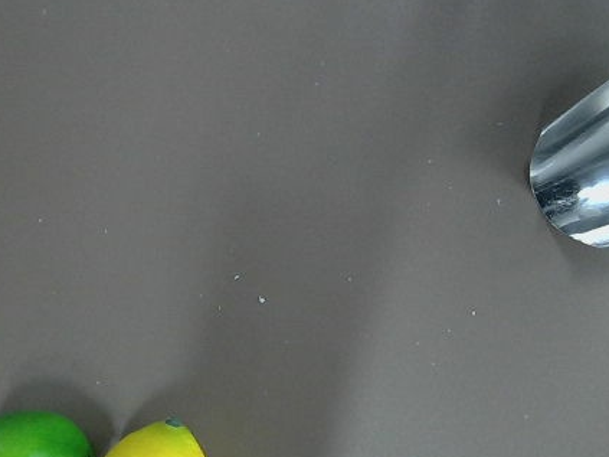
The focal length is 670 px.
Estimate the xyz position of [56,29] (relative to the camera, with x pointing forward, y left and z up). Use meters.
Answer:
(0.405, 0.149, 0.119)

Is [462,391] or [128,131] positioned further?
[128,131]

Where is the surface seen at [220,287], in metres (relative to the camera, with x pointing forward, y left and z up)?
(0.385, 0.048, -0.034)

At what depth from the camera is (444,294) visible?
367mm

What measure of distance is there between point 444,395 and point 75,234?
0.762ft

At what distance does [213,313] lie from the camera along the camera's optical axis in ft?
1.263

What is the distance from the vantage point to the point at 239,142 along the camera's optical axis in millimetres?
386

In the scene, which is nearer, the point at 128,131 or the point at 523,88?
the point at 523,88

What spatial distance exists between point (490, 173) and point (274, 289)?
0.137 m

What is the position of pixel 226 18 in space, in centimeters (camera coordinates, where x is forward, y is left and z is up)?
(39.0, 4.5, 12.3)

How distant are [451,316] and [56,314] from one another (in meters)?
0.229

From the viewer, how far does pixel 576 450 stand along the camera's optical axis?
355 mm

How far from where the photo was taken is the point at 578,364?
356mm

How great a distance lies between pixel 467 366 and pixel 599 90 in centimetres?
16.4

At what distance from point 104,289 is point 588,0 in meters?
0.319

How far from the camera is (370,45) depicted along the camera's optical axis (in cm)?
37.7

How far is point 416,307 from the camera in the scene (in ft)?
1.210

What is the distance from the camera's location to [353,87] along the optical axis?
0.378m

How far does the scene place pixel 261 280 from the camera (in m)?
0.382

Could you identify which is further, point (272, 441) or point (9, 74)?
point (9, 74)

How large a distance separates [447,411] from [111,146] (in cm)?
24.6
